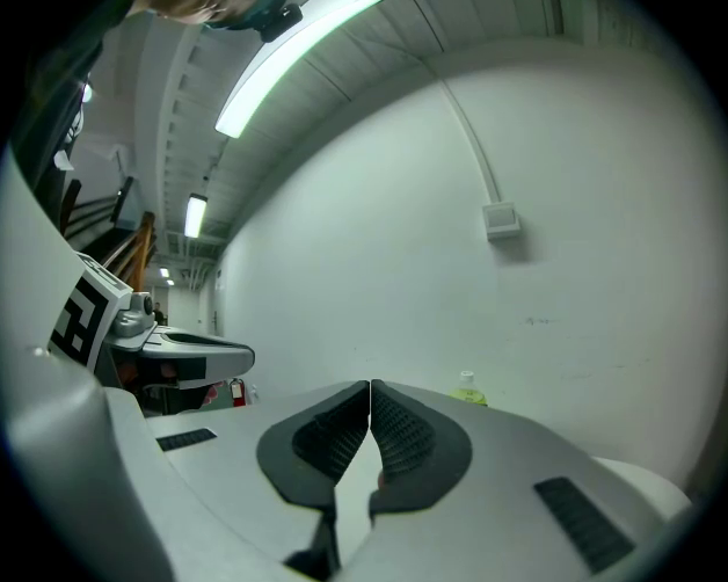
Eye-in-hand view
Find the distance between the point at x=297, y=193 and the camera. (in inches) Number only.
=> 43.9
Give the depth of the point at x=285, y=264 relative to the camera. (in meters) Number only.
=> 1.082
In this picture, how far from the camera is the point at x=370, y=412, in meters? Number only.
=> 0.100
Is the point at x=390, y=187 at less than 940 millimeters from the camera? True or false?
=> True
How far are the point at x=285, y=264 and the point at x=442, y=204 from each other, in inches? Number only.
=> 37.8
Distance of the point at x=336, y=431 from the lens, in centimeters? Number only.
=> 7.4
